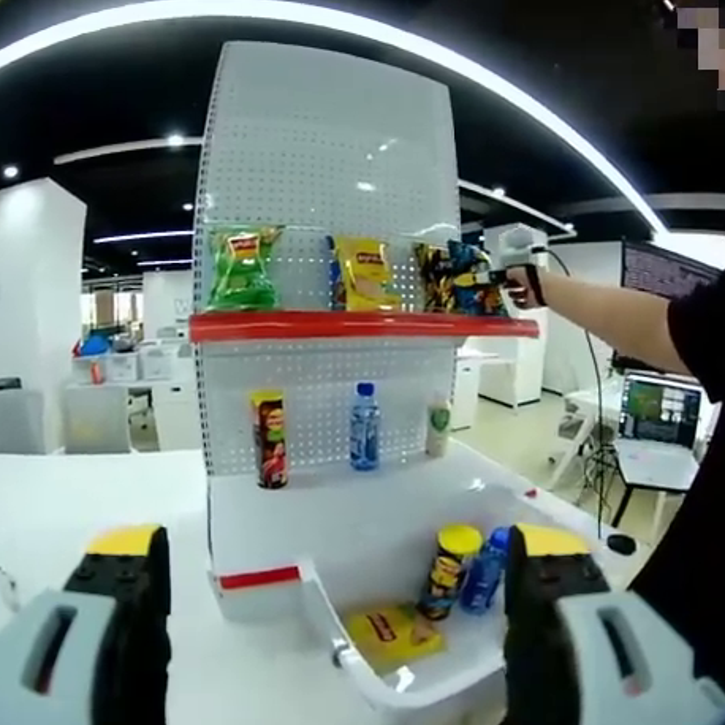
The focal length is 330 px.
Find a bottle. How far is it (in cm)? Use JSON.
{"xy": [364, 421], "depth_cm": 76.2}
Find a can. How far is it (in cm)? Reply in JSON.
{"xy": [459, 540], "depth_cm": 45.2}
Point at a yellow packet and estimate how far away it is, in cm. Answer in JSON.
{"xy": [364, 280], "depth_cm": 64.7}
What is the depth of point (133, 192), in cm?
294.1
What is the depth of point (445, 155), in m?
0.807
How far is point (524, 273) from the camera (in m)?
0.540
